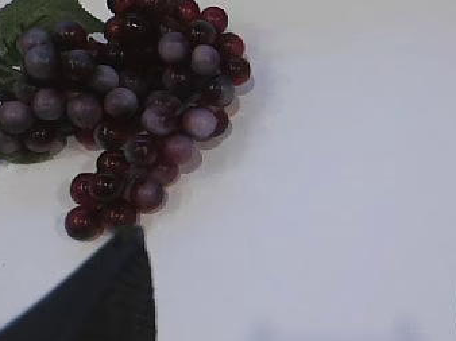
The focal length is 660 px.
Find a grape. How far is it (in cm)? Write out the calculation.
Location: (82, 109)
Edges: (77, 96), (92, 127)
Apparent size = sqrt((92 - 77)**2 + (127 - 96)**2) = 34 px
Real size ~ 1.9 cm
Depth = focal length * real size / apparent size = 660 * 1.9 / 34 = 36.9 cm
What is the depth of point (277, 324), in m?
0.337
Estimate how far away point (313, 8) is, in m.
0.477
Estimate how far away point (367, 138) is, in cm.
40.9
